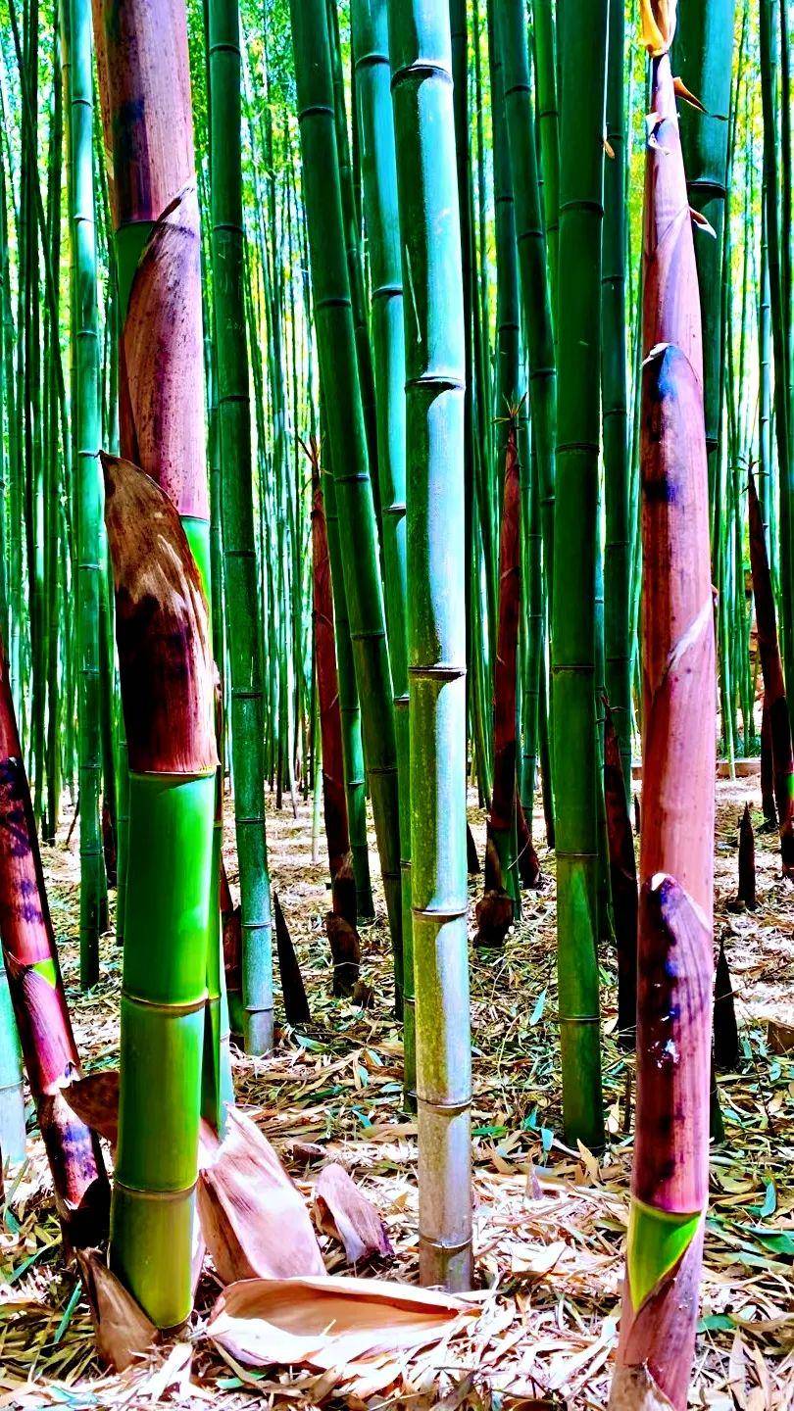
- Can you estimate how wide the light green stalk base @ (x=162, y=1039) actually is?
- 0.09 m
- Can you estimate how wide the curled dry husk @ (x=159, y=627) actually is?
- 0.11 m
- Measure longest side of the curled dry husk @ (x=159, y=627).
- 0.37 m
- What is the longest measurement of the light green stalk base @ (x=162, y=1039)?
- 0.65 m
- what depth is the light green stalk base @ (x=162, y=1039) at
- 1.64 m
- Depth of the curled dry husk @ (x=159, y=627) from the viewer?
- 1.59 m
